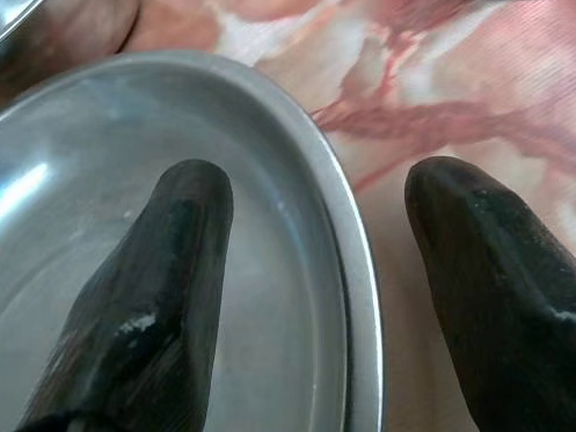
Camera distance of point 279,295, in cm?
11.6 cm.

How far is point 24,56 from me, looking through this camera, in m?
0.161 m.

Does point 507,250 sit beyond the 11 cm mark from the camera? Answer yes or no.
No.

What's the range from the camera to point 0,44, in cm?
15.2 cm.

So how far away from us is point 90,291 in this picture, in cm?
6.4 cm.

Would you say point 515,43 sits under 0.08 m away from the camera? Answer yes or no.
No.

